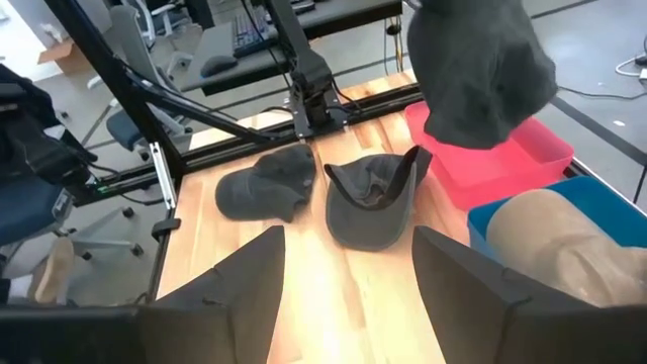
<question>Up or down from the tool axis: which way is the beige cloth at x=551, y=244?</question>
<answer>Down.</answer>
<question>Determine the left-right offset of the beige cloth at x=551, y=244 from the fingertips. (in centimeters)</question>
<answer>Right 27.3 centimeters.</answer>
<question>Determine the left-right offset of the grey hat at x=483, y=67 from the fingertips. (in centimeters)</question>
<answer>Right 18.5 centimeters.</answer>
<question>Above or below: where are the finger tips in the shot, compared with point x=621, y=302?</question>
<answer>Above.</answer>
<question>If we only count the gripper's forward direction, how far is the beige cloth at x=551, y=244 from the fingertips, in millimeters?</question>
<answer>253 millimeters.</answer>
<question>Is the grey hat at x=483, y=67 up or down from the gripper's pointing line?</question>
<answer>Up.</answer>
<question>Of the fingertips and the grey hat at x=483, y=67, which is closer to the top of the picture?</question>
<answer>The grey hat at x=483, y=67.</answer>
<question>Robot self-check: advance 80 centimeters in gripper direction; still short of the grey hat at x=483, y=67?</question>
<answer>Nope.</answer>
